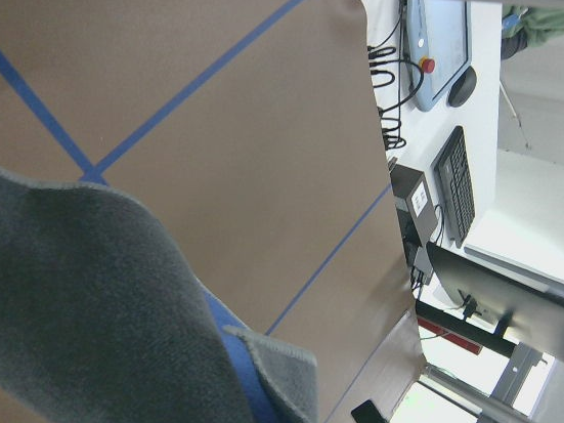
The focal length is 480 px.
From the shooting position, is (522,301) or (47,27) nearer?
(47,27)

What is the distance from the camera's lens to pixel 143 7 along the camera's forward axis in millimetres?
399

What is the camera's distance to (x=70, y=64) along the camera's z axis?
0.37m

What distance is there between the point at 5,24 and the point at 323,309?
2.054 ft

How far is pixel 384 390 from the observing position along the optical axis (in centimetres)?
119.2

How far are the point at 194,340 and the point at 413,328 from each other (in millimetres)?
1118

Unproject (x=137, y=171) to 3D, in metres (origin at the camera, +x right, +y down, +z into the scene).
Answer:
(-0.135, -0.037, 0.447)

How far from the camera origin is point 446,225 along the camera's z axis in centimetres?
137.7

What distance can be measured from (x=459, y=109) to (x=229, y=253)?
0.84 m

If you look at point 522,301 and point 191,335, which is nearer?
point 191,335

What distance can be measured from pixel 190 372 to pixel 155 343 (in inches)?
0.65

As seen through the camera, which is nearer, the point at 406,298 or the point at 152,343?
the point at 152,343

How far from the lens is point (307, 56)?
0.57 meters

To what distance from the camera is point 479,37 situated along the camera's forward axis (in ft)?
3.61

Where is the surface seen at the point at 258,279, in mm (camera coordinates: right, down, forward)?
(-32, 92, 645)

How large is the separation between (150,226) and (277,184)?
1.354ft

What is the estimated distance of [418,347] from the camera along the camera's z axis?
128.5 centimetres

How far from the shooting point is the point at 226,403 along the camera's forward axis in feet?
0.54

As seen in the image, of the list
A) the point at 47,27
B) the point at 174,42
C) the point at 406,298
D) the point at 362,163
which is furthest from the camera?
the point at 406,298

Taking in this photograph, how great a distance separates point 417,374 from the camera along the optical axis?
4.475 ft

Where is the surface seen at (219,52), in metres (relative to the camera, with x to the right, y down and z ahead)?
(-0.062, -0.157, 0.472)

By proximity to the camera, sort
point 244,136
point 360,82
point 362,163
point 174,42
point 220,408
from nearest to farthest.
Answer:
point 220,408, point 174,42, point 244,136, point 360,82, point 362,163

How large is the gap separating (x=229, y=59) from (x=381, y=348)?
31.80 inches
